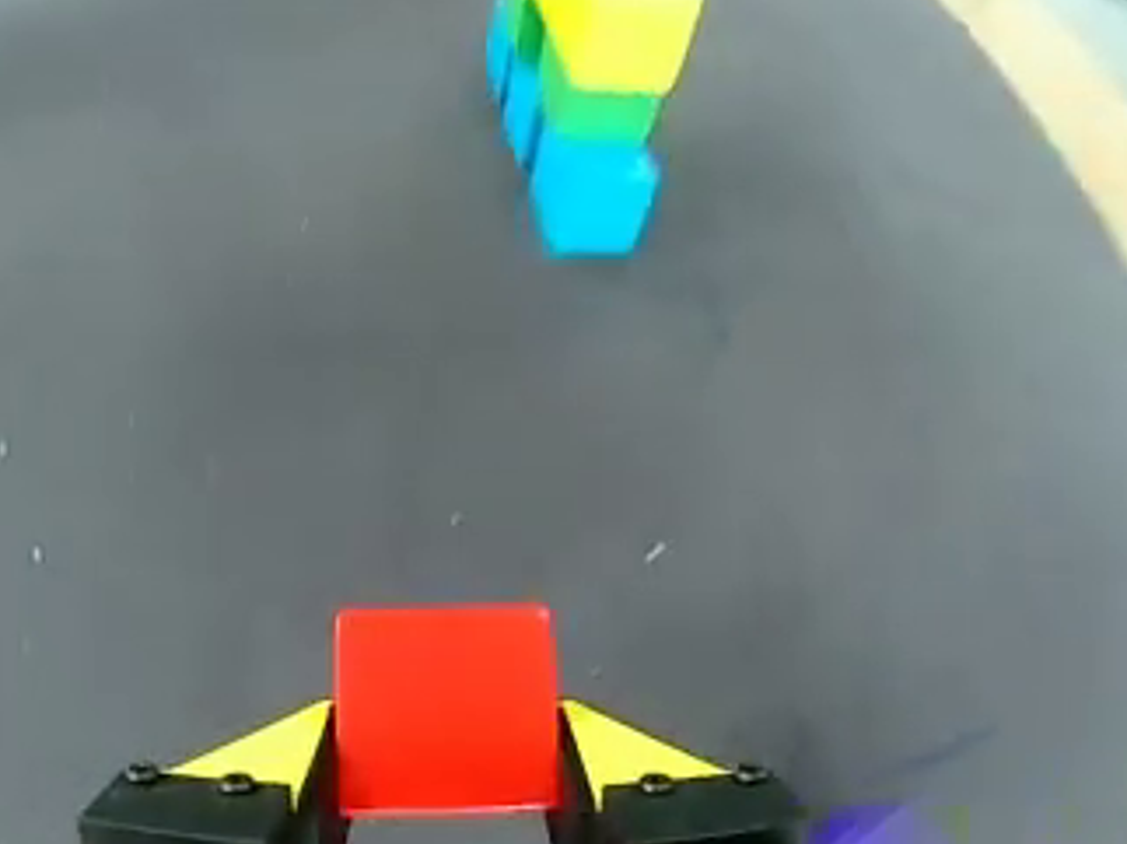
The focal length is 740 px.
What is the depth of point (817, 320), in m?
0.228
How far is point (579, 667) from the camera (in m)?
0.172
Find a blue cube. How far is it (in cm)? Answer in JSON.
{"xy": [586, 187], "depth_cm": 21.1}
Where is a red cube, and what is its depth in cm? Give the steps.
Pixel: (446, 695)
Endpoints: (334, 710), (558, 710)
Apparent span = 558 - 334 = 224 px
Actual span ≈ 3.2 cm
Distance = focal length · actual span / apparent span = 740 · 3.2 / 224 = 10.6 cm
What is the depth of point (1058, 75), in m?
2.061
